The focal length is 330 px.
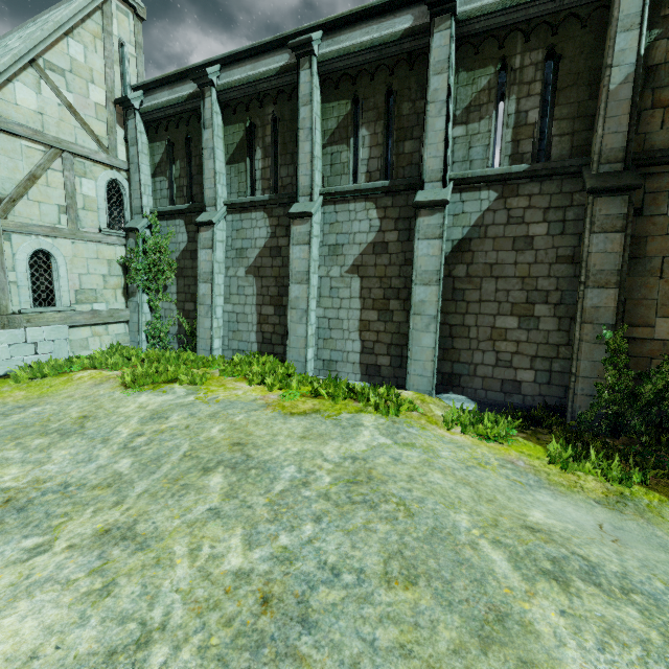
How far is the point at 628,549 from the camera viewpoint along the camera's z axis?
12.5ft

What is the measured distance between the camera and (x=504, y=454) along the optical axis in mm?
6020

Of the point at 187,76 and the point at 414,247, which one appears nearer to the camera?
the point at 414,247

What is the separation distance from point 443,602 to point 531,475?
3538 mm

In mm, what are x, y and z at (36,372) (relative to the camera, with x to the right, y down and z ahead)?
(-8727, 1116, 9781)

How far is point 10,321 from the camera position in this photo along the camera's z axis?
387 inches

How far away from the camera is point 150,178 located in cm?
1298

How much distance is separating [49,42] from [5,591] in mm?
14697

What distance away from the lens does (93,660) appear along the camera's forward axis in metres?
2.31

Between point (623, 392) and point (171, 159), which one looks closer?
point (623, 392)

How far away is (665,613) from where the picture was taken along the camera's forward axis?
2.83 m

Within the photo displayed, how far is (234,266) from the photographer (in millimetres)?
11609

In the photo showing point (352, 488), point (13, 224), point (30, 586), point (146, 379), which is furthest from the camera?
point (13, 224)

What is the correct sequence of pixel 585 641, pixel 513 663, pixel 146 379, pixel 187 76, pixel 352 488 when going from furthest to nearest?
1. pixel 187 76
2. pixel 146 379
3. pixel 352 488
4. pixel 585 641
5. pixel 513 663

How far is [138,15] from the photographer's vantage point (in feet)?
42.0

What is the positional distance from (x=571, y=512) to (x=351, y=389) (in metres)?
4.40

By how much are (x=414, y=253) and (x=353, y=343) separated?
10.1ft

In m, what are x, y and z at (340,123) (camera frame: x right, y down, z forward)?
(0.17, -6.09, 9.67)

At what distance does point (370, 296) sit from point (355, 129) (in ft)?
16.1

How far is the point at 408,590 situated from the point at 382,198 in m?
8.92

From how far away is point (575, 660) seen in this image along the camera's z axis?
2.36 meters

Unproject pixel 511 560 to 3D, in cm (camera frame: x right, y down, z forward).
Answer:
(171, 219, 323)

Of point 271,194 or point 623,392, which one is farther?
point 271,194
